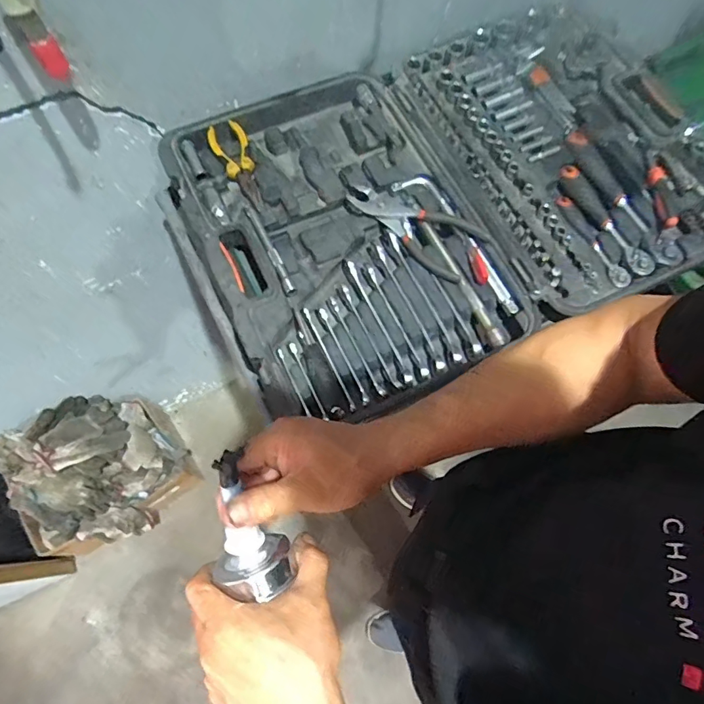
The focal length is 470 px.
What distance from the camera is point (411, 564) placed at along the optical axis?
452mm

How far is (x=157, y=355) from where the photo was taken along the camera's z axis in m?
1.25

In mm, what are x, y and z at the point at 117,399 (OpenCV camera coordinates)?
(-654, 140, 1291)

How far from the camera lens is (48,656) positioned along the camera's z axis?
4.043 feet

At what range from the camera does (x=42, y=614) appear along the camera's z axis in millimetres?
1262

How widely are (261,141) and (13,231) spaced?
41.1cm

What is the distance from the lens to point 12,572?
3.521ft

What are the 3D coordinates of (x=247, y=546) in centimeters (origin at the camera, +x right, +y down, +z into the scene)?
(-7.6, 14.1, 32.4)

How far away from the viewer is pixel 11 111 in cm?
61.2

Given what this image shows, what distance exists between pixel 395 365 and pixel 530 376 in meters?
0.24

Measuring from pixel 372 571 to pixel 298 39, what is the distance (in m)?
1.29

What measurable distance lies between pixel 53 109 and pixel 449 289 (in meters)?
0.57

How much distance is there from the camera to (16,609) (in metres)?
1.26

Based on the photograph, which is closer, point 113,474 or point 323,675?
point 323,675

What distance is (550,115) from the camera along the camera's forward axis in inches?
29.65

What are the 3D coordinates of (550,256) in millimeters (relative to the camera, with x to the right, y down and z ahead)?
(261, -120, 639)

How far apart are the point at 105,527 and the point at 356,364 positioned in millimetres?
958

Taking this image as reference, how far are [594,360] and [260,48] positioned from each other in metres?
0.65

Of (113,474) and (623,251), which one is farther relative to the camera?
(113,474)

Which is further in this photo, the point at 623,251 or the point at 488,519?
the point at 623,251

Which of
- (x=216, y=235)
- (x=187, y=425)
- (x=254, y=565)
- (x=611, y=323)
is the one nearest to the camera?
(x=254, y=565)

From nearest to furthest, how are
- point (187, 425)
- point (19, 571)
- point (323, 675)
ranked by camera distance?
point (323, 675) → point (19, 571) → point (187, 425)

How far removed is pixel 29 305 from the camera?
866 millimetres
